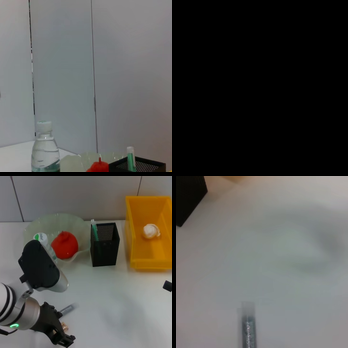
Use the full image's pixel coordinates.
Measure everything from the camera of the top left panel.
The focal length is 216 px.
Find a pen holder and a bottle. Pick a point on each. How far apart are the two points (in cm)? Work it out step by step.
Pen holder: pixel (141, 165), depth ≈ 42.1 cm
Bottle: pixel (43, 150), depth ≈ 45.2 cm
Gap across the image ≈ 19.3 cm
Depth gap = 45.2 - 42.1 = 3.1 cm
Total distance = √(gap across the image² + depth gap²) = √(19.3² + 3.1²) = 19.5 cm
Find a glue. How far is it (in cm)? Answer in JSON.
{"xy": [130, 156], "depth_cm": 42.0}
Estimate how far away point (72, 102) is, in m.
0.815
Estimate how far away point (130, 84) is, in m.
0.602
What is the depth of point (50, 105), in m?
0.937
